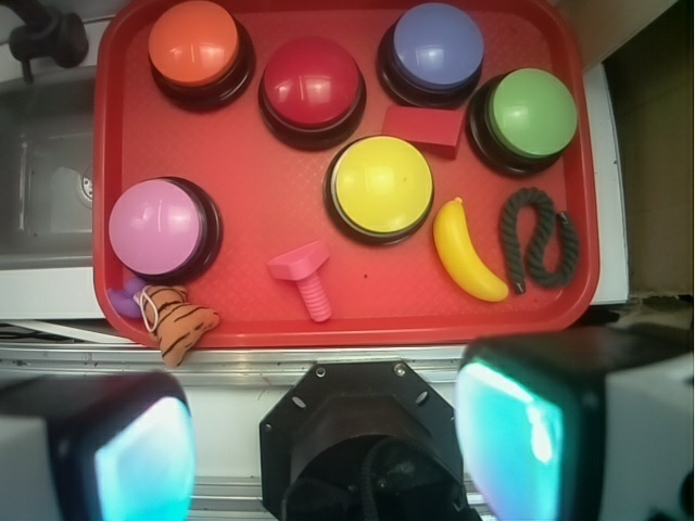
camera depth of the orange button at (194, 42) = 0.257 metres
the striped tiger toy at (181, 321) depth value = 0.263 metres
the green button at (531, 113) camera distance = 0.261 metres
the banana at (469, 251) camera depth = 0.279 metres
the pink screw at (304, 276) range from camera = 0.269 metres
